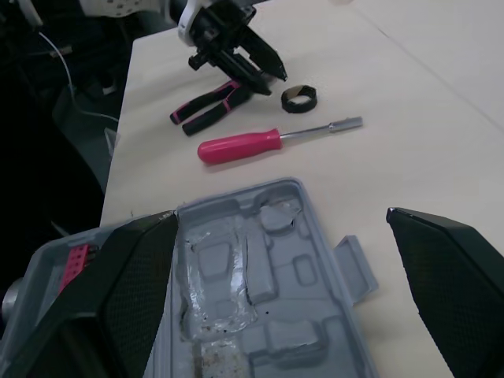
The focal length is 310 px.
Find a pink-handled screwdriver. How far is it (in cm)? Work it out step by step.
Position in the image: (230, 149)
Endpoints: (198, 155), (362, 122)
Apparent size = √((362 − 198)² + (155 − 122)²) = 167 px
Physical size ≈ 17.9 cm
Distance from the camera = focal length × physical size ÷ apparent size = 310 × 17.9 ÷ 167 = 33.2 cm
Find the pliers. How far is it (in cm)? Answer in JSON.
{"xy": [231, 94], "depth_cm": 38.4}
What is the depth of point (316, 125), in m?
0.353
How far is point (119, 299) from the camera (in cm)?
6.0
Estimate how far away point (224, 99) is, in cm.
38.2
